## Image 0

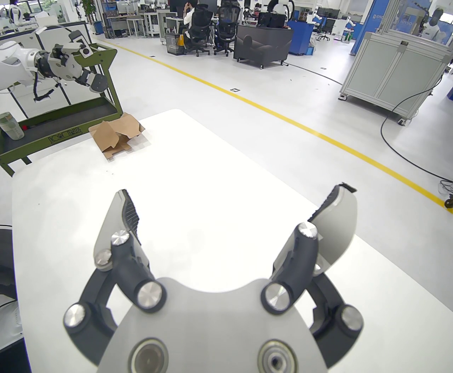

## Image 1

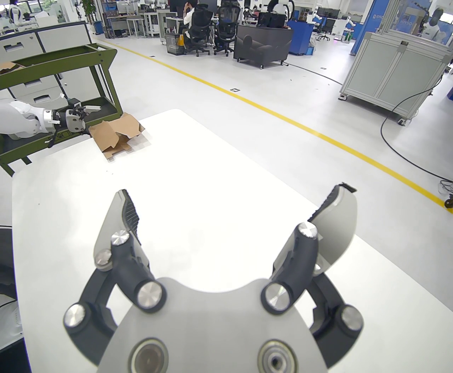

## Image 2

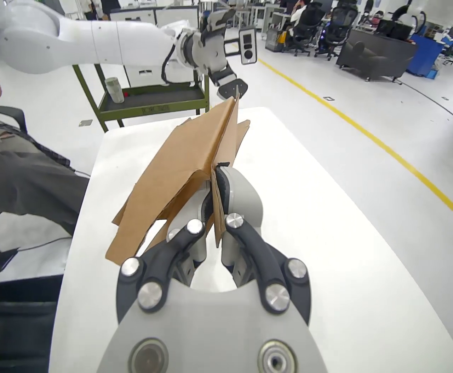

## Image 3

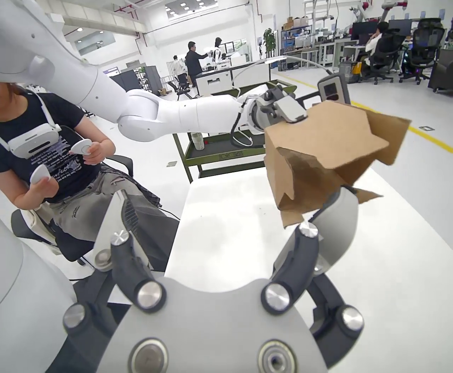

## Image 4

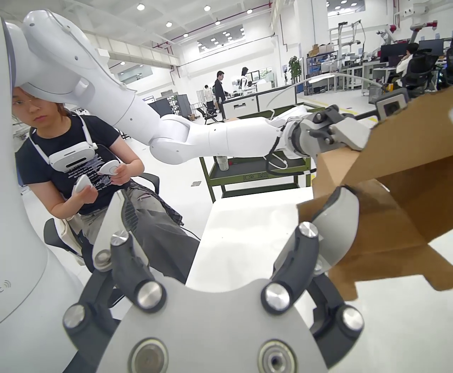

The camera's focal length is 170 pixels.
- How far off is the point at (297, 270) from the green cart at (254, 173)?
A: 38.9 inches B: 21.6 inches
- A
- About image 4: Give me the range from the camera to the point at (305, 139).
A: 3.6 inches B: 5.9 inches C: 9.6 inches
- C
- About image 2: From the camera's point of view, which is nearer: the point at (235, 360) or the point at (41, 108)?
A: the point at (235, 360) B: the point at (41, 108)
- A
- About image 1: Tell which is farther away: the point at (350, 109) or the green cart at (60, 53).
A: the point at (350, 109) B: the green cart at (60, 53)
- A
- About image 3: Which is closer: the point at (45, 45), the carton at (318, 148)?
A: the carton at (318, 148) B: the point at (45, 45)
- A
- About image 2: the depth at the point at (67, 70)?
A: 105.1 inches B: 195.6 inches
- A
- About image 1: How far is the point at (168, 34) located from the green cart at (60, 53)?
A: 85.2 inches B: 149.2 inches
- B
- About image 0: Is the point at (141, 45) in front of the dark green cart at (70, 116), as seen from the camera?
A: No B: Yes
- A
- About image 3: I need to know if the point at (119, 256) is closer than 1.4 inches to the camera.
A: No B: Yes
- A
